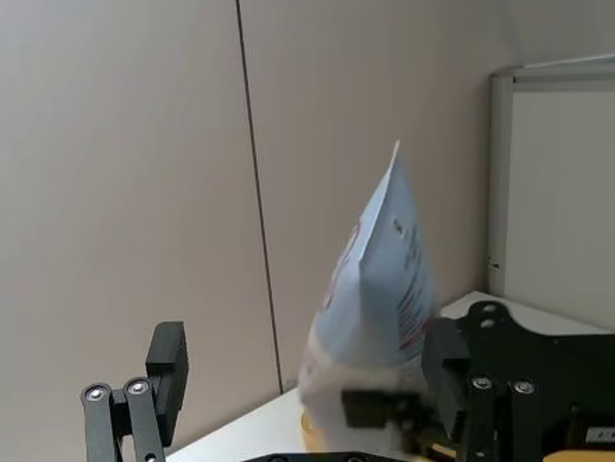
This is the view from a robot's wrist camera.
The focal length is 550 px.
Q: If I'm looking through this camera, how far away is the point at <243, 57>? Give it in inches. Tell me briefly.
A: The distance between the lens and the point at <243, 57> is 20.7 in.
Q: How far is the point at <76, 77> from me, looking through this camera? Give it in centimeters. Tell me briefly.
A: Looking through the camera, the point at <76, 77> is about 42.8 cm away.
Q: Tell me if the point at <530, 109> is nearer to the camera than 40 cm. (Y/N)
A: N.
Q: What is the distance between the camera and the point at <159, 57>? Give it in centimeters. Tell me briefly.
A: The point at <159, 57> is at a depth of 46.8 cm.
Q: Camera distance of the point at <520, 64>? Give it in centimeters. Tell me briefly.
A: The point at <520, 64> is at a depth of 82.2 cm.
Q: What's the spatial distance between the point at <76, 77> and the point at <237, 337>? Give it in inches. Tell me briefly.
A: The distance from the point at <76, 77> to the point at <237, 337> is 13.5 in.
